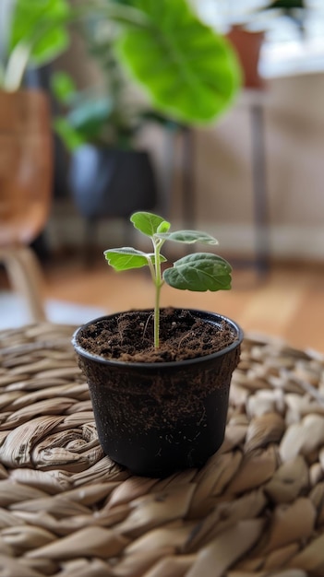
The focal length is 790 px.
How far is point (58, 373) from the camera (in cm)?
52.8
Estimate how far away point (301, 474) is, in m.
0.424
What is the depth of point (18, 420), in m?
0.463
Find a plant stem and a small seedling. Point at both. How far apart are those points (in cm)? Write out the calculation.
Plant stem: at (157, 290), depth ≈ 41.3 cm
Small seedling: at (181, 268), depth ≈ 39.7 cm
Difference across the image ≈ 1.7 cm
Depth difference = 41.3 − 39.7 = 1.6 cm
Distance = √(difference across the image² + depth difference²) = √(1.7² + 1.6²) = 2.3 cm
